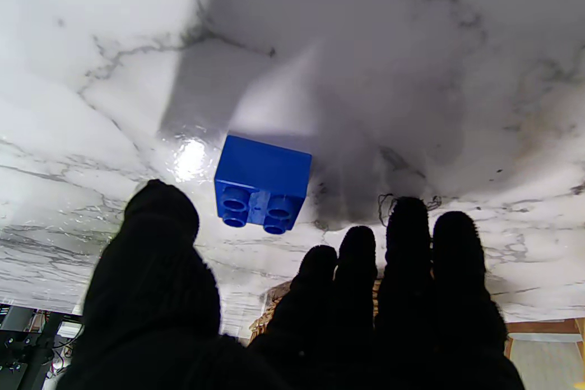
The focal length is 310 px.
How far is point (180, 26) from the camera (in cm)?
7.5
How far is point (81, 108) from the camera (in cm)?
10.4
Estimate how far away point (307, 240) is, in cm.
19.4
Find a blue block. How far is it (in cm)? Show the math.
Pixel: (262, 170)
Opposite edges: (214, 176), (304, 198)
Apparent size = √((304 - 214)² + (198 - 176)²) = 93 px
Actual size ≈ 3.1 cm
Distance = focal length × actual size / apparent size = 310 × 3.1 / 93 = 10.3 cm
